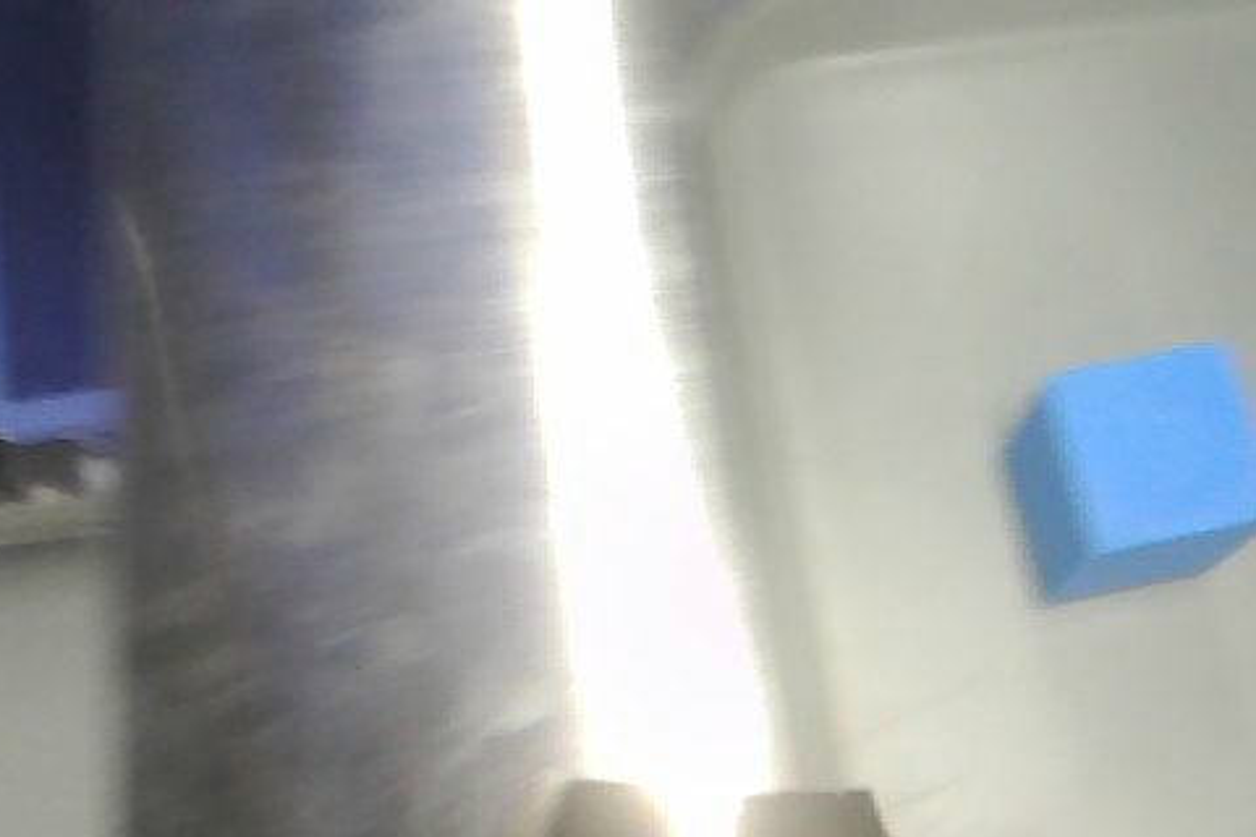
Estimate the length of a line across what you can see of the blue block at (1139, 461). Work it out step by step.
Real size ~ 4.4 cm
Edges: (1115, 362), (1169, 578)
Size in the image = sqrt((1169 - 1115)**2 + (578 - 362)**2) = 223 px
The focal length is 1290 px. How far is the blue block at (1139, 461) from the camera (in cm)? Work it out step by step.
Depth = focal length * real size / size in the image = 1290 * 4.4 / 223 = 25.5 cm
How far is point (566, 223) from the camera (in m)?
0.294
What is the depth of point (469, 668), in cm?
25.9
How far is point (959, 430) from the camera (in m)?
0.273
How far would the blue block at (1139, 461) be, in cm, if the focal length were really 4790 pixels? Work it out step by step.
Depth = focal length * real size / size in the image = 4790 * 4.4 / 223 = 94.5 cm
